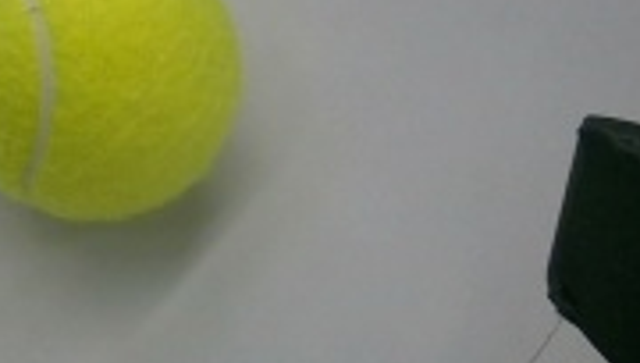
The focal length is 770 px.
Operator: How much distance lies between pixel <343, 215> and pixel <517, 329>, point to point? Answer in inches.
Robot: 2.0 in
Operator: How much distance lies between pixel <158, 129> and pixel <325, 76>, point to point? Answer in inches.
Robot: 3.3 in
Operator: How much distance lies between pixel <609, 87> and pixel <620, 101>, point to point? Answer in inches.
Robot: 0.2 in
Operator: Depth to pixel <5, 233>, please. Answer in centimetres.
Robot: 18.1 cm
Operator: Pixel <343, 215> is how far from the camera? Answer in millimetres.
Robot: 207 mm
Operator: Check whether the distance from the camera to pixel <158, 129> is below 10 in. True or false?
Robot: true
